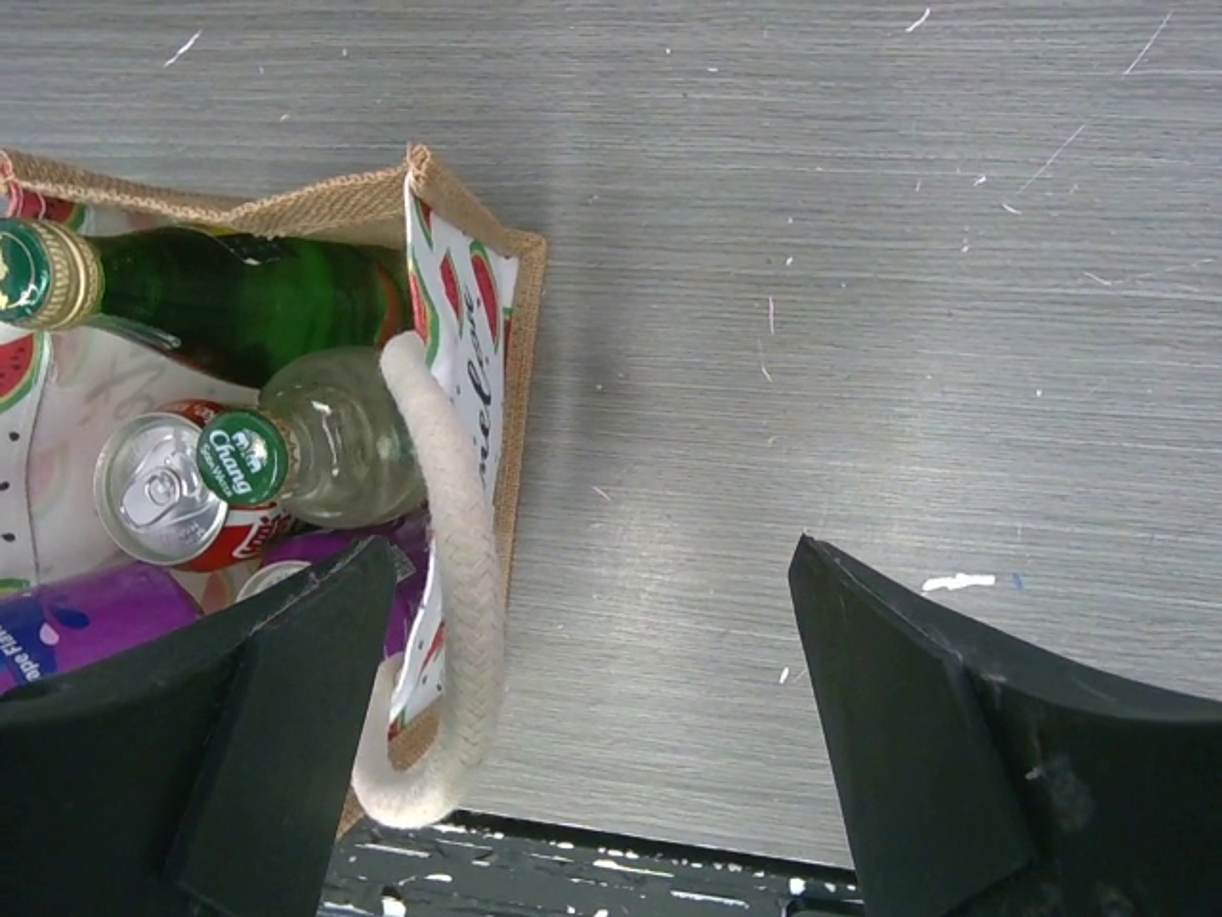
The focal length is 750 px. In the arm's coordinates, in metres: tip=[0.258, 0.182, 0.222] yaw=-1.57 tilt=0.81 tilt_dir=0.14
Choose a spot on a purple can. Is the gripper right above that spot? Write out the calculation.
Purple can: at (62, 625)
Where the gripper would land: (660, 471)
Error right in the picture ~ -0.170 m
Error up in the picture ~ -0.036 m
Picture right, in the arm's axes = (cos(yaw), sin(yaw)) = (cos(-1.57), sin(-1.57)) = (0.001, -1.000)
Picture up, in the arm's axes = (-sin(yaw), cos(yaw)) = (1.000, 0.001)
Move = error right * picture right + error up * picture up = -0.170 * (0.001, -1.000) + (-0.036) * (1.000, 0.001) = (-0.036, 0.170) m
Target = tip + move = (0.258, 0.182) + (-0.036, 0.170) = (0.222, 0.352) m
Length of the move = sqrt((-0.036)**2 + 0.170**2) = 0.174 m
Lined up (within 0.02 m)? 0.174 >= 0.02, so no
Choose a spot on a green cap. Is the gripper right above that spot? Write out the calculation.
Green cap: at (243, 449)
Where the gripper would land: (660, 471)
Error right in the picture ~ -0.100 m
Error up in the picture ~ 0.018 m
Picture right, in the arm's axes = (cos(yaw), sin(yaw)) = (cos(-1.57), sin(-1.57)) = (0.001, -1.000)
Picture up, in the arm's axes = (-sin(yaw), cos(yaw)) = (1.000, 0.001)
Move = error right * picture right + error up * picture up = -0.100 * (0.001, -1.000) + 0.018 * (1.000, 0.001) = (0.018, 0.100) m
Target = tip + move = (0.258, 0.182) + (0.018, 0.100) = (0.276, 0.282) m
Length of the move = sqrt(0.018**2 + 0.100**2) = 0.102 m
Lined up (within 0.02 m)? 0.102 >= 0.02, so no
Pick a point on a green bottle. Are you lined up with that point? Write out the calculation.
Green bottle: at (231, 304)
Where the gripper would land: (660, 471)
Error right in the picture ~ -0.130 m
Error up in the picture ~ 0.063 m
Picture right, in the arm's axes = (cos(yaw), sin(yaw)) = (cos(-1.57), sin(-1.57)) = (0.001, -1.000)
Picture up, in the arm's axes = (-sin(yaw), cos(yaw)) = (1.000, 0.001)
Move = error right * picture right + error up * picture up = -0.130 * (0.001, -1.000) + 0.063 * (1.000, 0.001) = (0.063, 0.130) m
Target = tip + move = (0.258, 0.182) + (0.063, 0.130) = (0.321, 0.312) m
Length of the move = sqrt(0.063**2 + 0.130**2) = 0.144 m
Lined up (within 0.02 m)? 0.144 >= 0.02, so no
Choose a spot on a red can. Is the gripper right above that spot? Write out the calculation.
Red can: at (159, 511)
Where the gripper would land: (660, 471)
Error right in the picture ~ -0.170 m
Error up in the picture ~ -0.007 m
Picture right, in the arm's axes = (cos(yaw), sin(yaw)) = (cos(-1.57), sin(-1.57)) = (0.001, -1.000)
Picture up, in the arm's axes = (-sin(yaw), cos(yaw)) = (1.000, 0.001)
Move = error right * picture right + error up * picture up = -0.170 * (0.001, -1.000) + (-0.007) * (1.000, 0.001) = (-0.007, 0.170) m
Target = tip + move = (0.258, 0.182) + (-0.007, 0.170) = (0.251, 0.352) m
Length of the move = sqrt((-0.007)**2 + 0.170**2) = 0.170 m
Lined up (within 0.02 m)? 0.170 >= 0.02, so no
